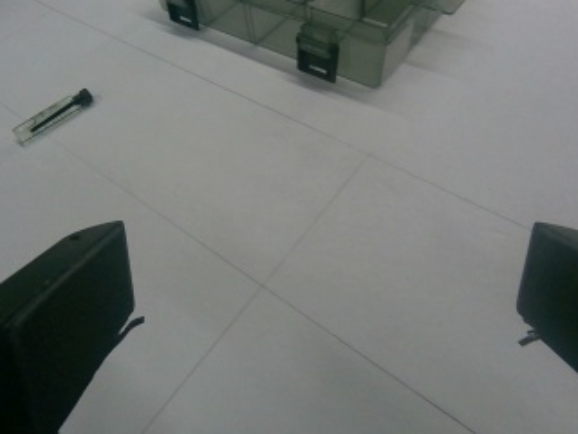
Input: Has the box at <329, 22> got more than 40 cm of space between it and the camera?
Output: No.
Input: Has the surface at <394, 286> got more than 7 cm of space between it and the camera?
Output: Yes.
Input: Has the surface at <385, 324> got more than 40 cm of space between it and the camera?
Output: No.
Input: Has the vial at <51, 114> got more than 10 cm of space between it and the camera?
Output: Yes.
Input: Has the surface at <212, 196> got more than 9 cm of space between it and the camera?
Output: Yes.
